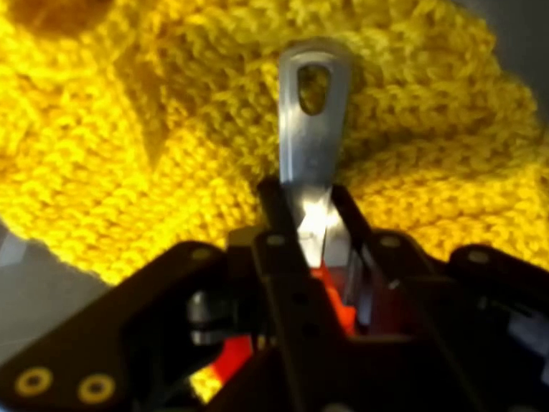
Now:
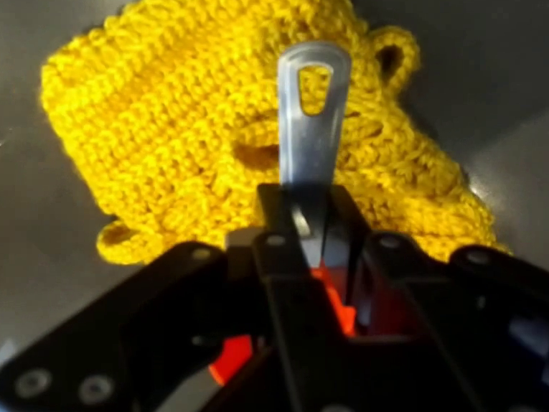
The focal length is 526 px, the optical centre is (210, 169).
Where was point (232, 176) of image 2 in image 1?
[32, 60]
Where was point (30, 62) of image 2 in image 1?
out of view
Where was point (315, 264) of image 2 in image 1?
moved
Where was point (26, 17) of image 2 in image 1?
out of view
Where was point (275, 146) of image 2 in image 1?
out of view
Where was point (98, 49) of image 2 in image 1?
out of view
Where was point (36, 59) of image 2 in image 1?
out of view
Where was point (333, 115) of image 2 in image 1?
moved
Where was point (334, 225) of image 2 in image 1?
on the gripper
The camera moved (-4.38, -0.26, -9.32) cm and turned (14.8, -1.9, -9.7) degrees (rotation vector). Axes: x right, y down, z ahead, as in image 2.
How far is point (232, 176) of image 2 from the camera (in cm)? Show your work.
Same point in image 1: (32, 60)
Lens distortion: small
With the camera's turn undone = (32, 60) rotated by (-14.8, 1.9, 9.7) degrees = (64, 171)
Disparity in x = 64 - 232 = -168 px
Pixels from centre = 64 - 210 = -146 px
Depth = (focal length × move right - pixels from centre × move ahead) / disparity = (526 × (-4.38) - (-146) × (-9.32)) / (-168) = (-2303.88 - 1360.72) / (-168) = -3664.6 / (-168) = 21.8 cm
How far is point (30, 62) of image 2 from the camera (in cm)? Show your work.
Same point in image 1: out of view, so can't triangulate
Depth ≈ 25.8 cm
